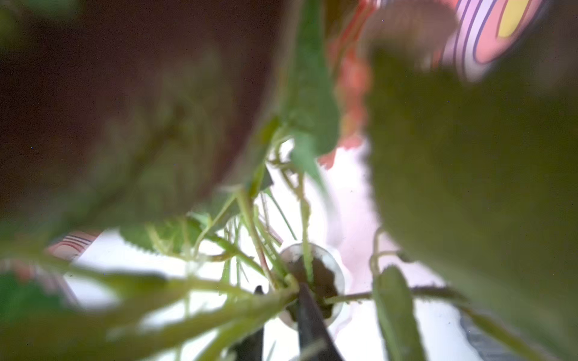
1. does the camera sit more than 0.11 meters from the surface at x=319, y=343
No
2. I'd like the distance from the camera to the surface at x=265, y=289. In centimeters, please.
About 38.7 centimeters
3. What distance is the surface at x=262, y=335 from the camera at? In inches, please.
About 3.5 inches
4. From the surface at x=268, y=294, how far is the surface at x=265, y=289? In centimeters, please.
About 33.5 centimeters
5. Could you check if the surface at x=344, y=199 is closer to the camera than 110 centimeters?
Yes
